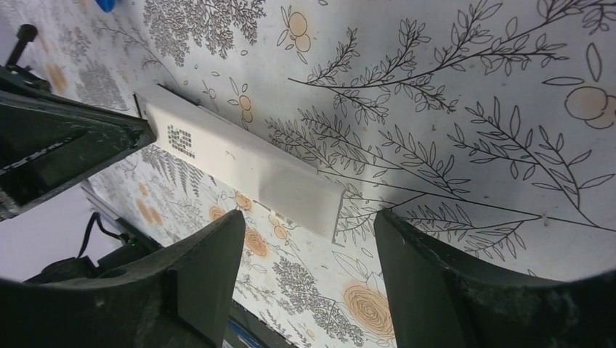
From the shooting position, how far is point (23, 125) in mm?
172

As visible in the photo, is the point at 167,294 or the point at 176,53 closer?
the point at 167,294

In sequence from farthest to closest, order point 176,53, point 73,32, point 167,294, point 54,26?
point 54,26 > point 73,32 > point 176,53 > point 167,294

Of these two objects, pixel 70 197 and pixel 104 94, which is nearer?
pixel 104 94

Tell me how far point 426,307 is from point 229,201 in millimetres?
191

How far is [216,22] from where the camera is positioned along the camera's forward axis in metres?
0.17

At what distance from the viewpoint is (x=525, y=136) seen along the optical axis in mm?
98

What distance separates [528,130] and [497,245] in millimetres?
47

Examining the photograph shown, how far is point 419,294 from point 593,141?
0.216 feet

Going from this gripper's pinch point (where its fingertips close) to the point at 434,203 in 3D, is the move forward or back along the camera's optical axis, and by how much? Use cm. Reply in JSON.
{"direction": "back", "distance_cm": 1.9}

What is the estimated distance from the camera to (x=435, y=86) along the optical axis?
0.11 meters

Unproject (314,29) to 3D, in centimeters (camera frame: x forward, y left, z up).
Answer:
(13.1, -0.1, 6.2)

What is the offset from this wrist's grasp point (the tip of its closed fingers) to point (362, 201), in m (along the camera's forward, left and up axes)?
(0.007, -0.027, 0.007)

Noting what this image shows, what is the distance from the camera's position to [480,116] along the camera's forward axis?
0.342 ft

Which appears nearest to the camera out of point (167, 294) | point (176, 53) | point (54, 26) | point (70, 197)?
point (167, 294)

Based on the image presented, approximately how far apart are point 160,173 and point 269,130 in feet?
0.65

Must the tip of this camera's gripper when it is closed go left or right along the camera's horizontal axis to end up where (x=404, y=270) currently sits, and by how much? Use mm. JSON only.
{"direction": "right", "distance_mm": 32}

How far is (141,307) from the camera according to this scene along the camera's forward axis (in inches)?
2.41

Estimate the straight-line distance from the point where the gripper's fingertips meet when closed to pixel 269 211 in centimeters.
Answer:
7.3

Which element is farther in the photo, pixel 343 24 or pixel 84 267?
pixel 84 267

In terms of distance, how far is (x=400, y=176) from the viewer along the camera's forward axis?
136 millimetres

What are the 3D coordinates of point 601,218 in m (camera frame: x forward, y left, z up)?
(0.095, -0.089, -0.013)

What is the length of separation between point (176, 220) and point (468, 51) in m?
0.34

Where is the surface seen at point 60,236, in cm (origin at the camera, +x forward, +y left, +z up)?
(67.5, 54.4, -12.9)

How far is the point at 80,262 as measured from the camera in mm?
436

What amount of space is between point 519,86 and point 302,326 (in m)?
0.24

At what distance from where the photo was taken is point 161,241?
0.44 m
